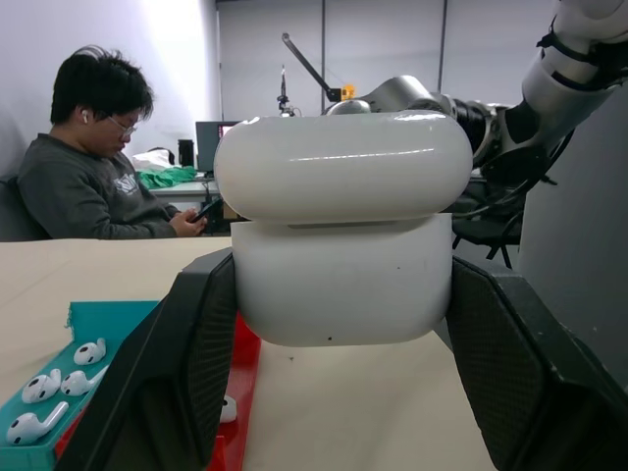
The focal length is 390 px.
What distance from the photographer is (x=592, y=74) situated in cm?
28.5

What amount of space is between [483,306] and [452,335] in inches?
0.71

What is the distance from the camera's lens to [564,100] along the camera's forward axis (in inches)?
12.12

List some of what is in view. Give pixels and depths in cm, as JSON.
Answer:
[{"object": "seated person", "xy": [88, 167], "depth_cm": 90.0}, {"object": "white case", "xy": [342, 236], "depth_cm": 8.5}]

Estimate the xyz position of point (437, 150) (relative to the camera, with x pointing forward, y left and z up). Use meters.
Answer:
(0.077, -0.025, 0.018)

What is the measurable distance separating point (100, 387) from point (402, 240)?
0.204 feet

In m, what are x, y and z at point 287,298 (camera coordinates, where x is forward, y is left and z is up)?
(0.086, 0.005, -0.013)

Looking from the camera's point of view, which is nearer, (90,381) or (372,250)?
(372,250)

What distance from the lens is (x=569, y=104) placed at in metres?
0.309

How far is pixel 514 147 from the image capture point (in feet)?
1.155

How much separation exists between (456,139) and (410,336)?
0.144 ft

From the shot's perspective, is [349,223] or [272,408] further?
[272,408]

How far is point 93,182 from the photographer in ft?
2.970

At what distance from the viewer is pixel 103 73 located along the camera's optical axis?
0.888 meters

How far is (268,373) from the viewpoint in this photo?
0.271m

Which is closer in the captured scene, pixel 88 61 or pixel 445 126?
pixel 445 126

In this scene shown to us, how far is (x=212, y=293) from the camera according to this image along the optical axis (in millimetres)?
74
